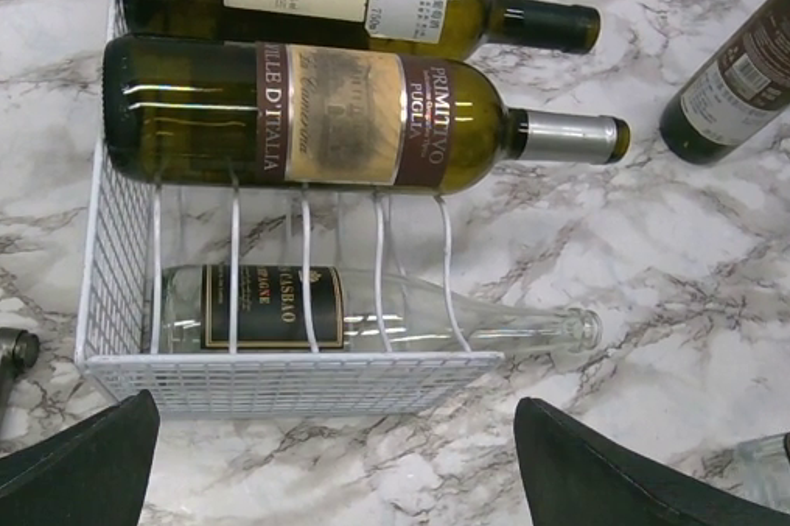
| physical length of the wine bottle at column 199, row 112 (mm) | 290 |
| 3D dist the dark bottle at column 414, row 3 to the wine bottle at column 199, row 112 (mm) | 144 |
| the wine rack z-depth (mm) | 322 |
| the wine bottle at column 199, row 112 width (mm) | 68 |
